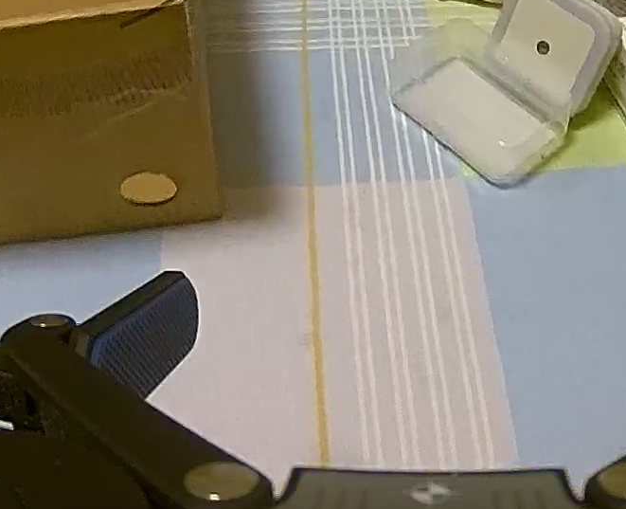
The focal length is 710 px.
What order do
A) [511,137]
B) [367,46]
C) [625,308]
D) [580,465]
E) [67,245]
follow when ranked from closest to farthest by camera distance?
[580,465], [625,308], [67,245], [511,137], [367,46]

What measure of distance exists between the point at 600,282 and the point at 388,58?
0.571 feet

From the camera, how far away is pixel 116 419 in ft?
0.260

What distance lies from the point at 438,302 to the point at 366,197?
0.211ft

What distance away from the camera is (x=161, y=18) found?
0.737 ft

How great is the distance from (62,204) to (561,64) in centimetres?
25.2

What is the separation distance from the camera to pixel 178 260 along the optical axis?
321 millimetres

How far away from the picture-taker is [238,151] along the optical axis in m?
0.354

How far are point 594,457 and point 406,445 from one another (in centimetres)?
7.6

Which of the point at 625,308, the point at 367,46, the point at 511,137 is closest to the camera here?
the point at 625,308

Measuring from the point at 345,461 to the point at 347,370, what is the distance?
0.039 m

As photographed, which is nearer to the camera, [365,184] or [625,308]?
[625,308]

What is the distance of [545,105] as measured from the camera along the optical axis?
351 mm

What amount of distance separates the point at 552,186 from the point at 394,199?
0.264 ft

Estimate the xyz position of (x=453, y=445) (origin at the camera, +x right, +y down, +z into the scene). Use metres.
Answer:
(0.053, 0.078, 0.274)

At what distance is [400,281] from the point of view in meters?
0.313

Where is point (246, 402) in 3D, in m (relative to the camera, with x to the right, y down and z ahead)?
(-0.028, 0.061, 0.287)

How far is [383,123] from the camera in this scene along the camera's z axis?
14.26 inches

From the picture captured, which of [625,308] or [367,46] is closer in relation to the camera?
[625,308]

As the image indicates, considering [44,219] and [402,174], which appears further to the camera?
[402,174]

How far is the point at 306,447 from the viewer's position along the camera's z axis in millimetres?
277

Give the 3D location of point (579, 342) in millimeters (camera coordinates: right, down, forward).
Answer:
(114, 42, 293)

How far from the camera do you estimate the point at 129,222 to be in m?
0.320
